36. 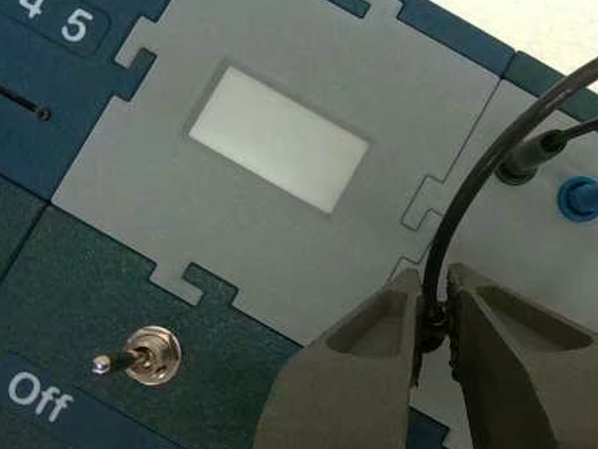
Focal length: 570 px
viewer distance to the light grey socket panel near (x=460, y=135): 17 cm.
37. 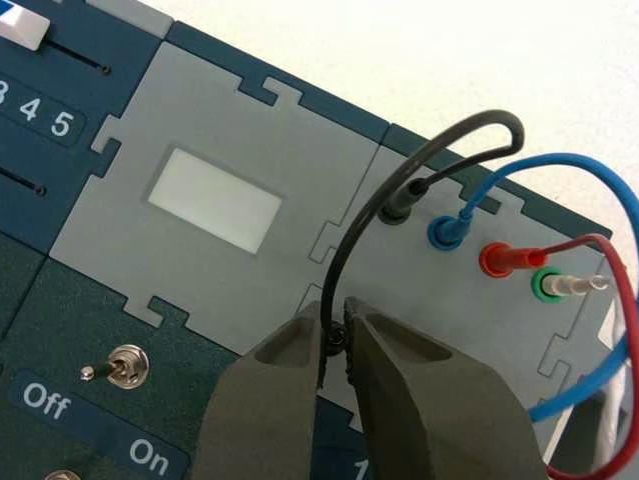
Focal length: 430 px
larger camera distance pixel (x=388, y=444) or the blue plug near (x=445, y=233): The blue plug near (x=445, y=233).
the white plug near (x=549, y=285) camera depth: 16 cm.
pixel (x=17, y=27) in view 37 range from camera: 16 cm.
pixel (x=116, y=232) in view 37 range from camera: 17 cm.
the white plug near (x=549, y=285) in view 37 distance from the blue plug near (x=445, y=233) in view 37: 5 cm.
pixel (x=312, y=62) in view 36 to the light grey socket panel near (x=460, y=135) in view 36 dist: 5 cm.
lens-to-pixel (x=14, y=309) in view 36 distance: 19 cm.
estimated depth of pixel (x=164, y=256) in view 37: 17 cm.
